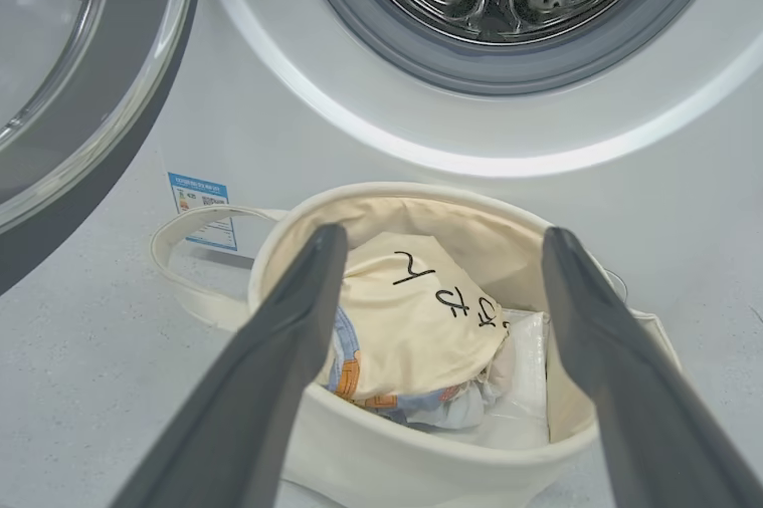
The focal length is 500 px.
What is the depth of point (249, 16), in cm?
42.4
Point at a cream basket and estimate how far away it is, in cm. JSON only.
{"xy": [422, 470], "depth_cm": 32.2}
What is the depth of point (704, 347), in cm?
67.4
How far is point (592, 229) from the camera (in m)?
0.513
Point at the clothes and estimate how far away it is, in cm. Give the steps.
Location: (411, 319)
Opposite edges: (404, 395), (440, 244)
Apparent size = √((440 - 404)² + (395 - 244)²) = 155 px
Physical size ≈ 12.8 cm
Depth = focal length × physical size / apparent size = 500 × 12.8 / 155 = 41.3 cm
